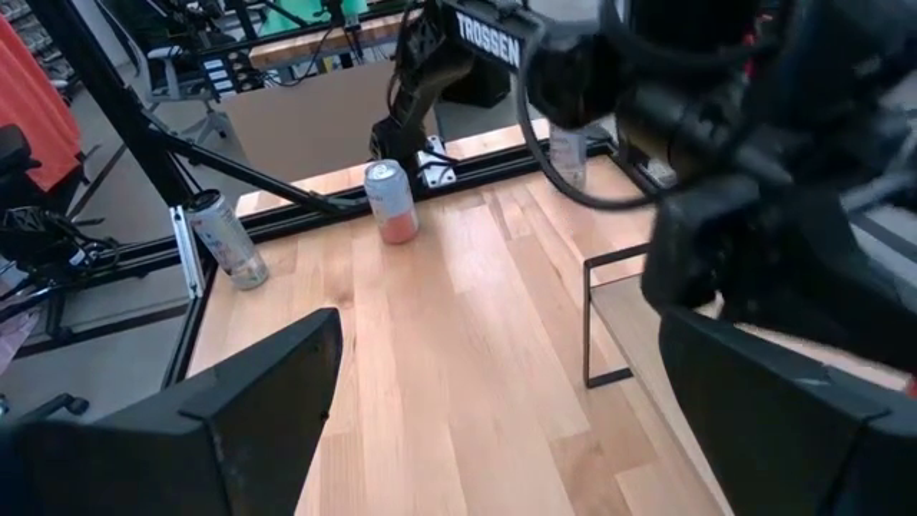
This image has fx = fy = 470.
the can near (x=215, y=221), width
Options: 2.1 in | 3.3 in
2.1 in

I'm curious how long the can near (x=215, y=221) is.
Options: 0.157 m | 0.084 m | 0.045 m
0.157 m

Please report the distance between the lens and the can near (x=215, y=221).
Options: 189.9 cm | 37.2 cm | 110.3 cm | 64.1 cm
64.1 cm

